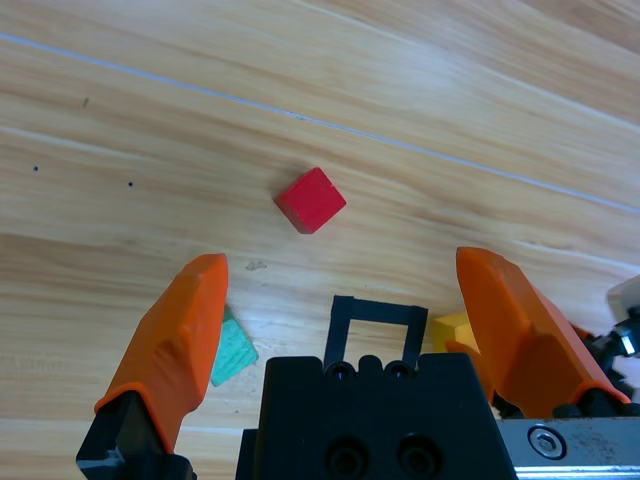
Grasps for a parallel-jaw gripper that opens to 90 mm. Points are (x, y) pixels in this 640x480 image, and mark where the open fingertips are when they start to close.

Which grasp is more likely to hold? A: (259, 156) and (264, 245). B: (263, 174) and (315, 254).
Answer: B

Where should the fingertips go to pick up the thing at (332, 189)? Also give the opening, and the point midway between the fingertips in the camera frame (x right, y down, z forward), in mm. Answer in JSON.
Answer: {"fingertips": [[269, 189], [333, 224]], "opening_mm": 65, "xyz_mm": [-15, -31, 346]}

